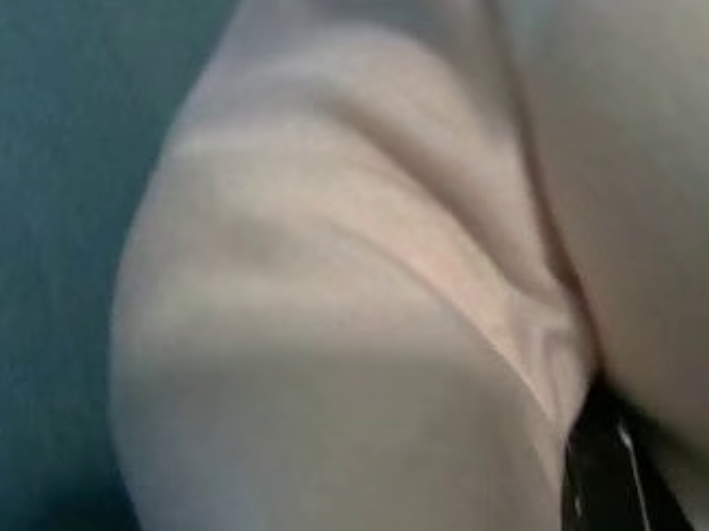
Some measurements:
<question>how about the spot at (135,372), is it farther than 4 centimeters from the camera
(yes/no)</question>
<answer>Yes.</answer>
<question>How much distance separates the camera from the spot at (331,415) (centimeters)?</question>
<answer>Around 7 centimeters.</answer>
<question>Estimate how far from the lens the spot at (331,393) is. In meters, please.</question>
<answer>Around 0.07 meters.</answer>
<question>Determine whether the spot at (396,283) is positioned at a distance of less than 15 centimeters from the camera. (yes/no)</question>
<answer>Yes.</answer>
